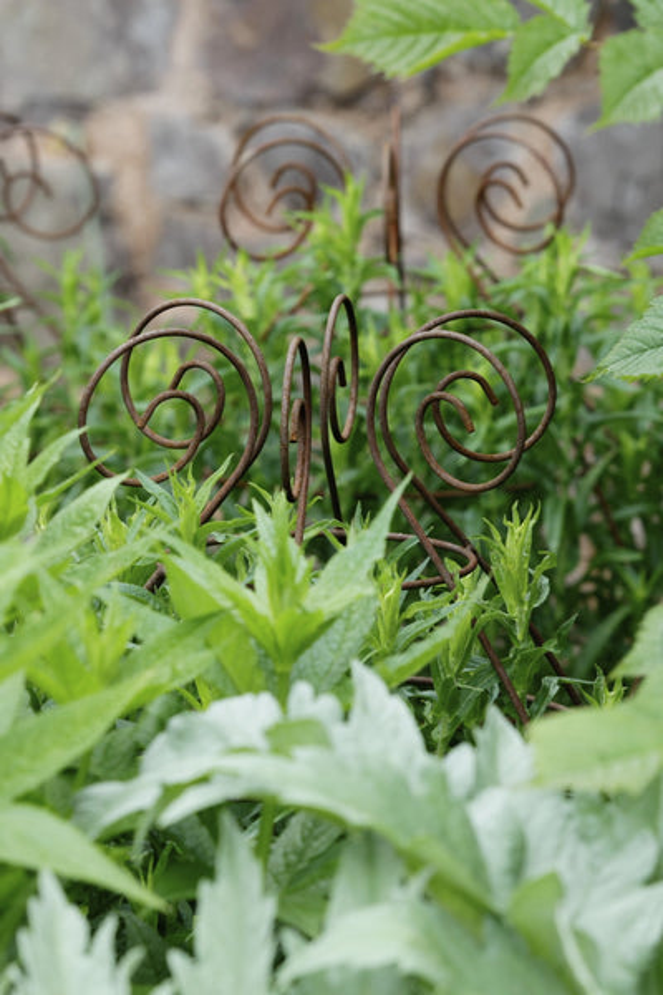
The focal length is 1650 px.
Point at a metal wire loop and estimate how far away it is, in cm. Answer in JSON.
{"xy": [184, 395], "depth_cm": 104.6}
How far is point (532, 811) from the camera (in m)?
0.75
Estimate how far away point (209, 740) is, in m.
0.76
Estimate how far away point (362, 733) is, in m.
0.76
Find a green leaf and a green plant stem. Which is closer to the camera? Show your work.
Green leaf: at (314, 775), depth ≈ 71.7 cm
Green plant stem: at (266, 833), depth ≈ 80.1 cm
Comparison: 71.7 < 80.1
Answer: green leaf
